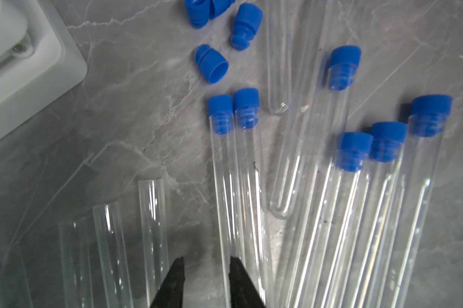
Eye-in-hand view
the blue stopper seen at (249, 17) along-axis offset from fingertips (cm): 7.5
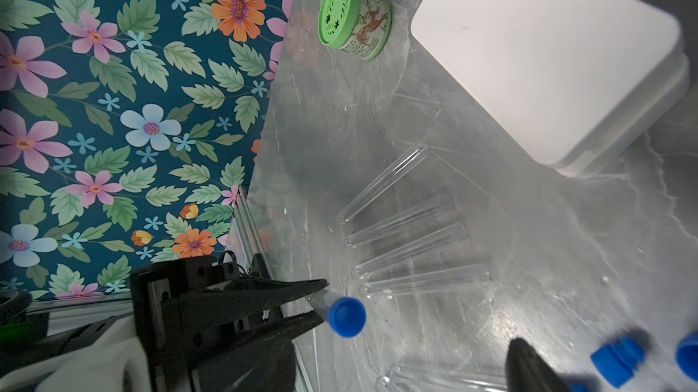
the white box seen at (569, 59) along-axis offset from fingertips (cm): 7.6
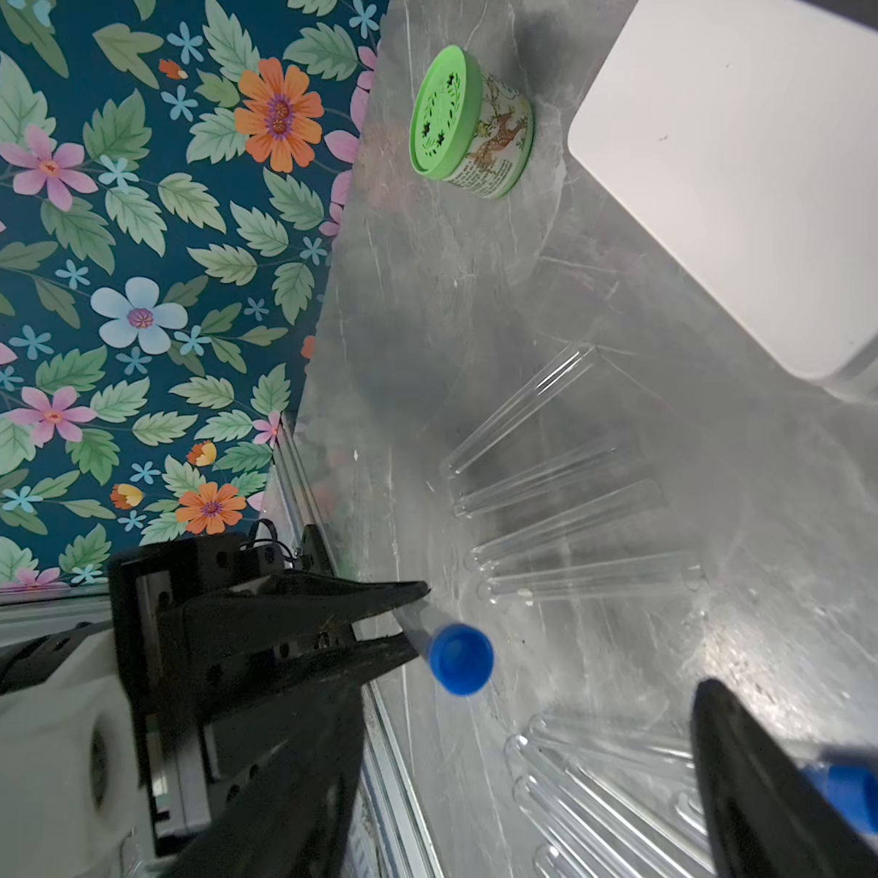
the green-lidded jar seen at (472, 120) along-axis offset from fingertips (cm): 25.6
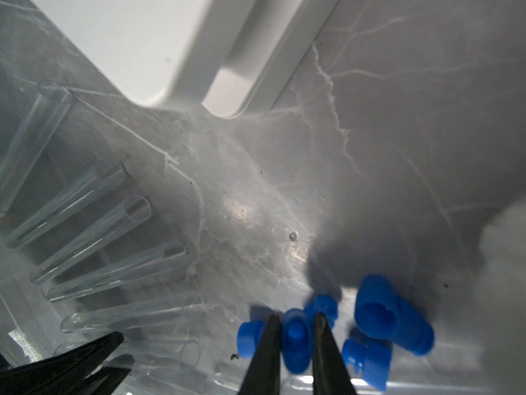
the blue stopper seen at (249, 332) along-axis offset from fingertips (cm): 1.4
